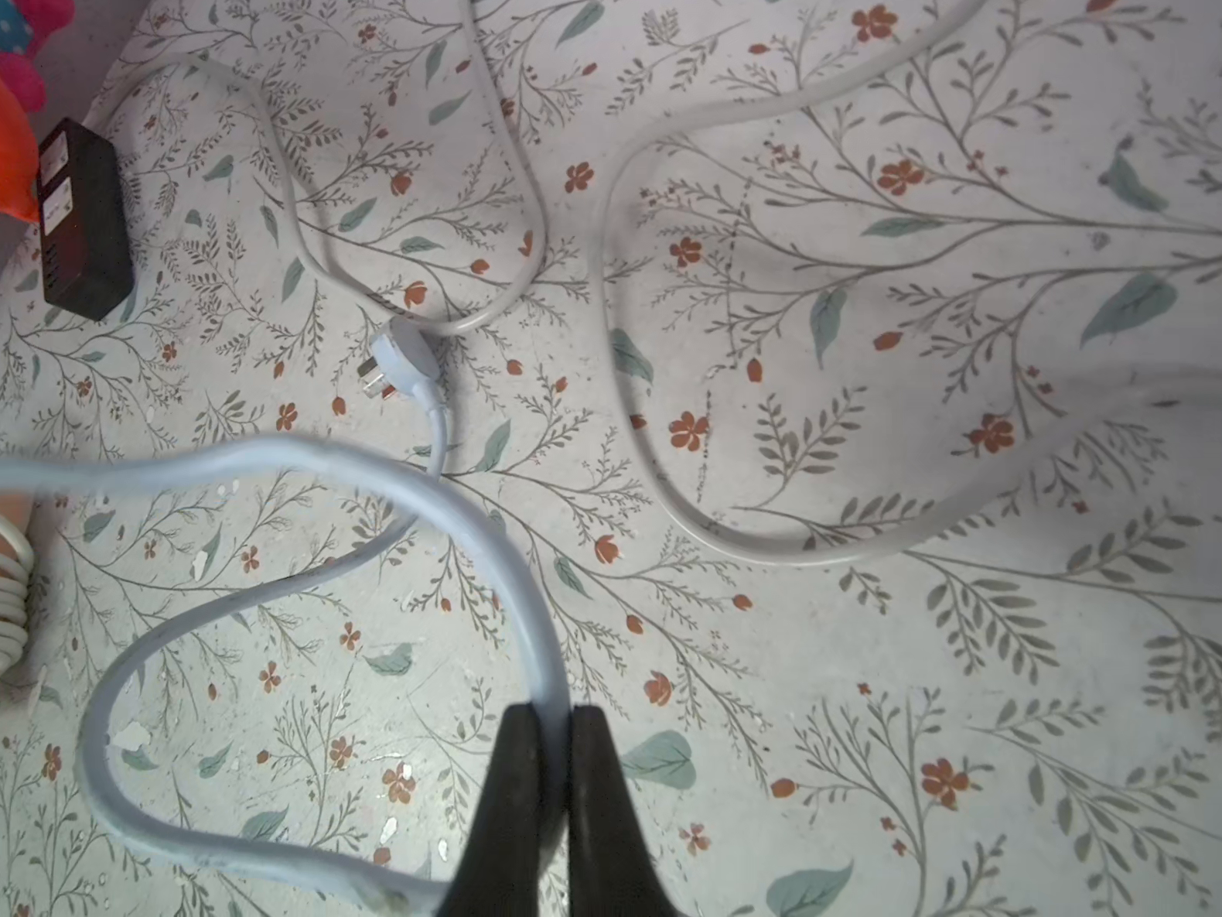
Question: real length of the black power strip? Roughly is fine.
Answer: 159 millimetres

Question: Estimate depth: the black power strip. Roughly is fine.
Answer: 384 millimetres

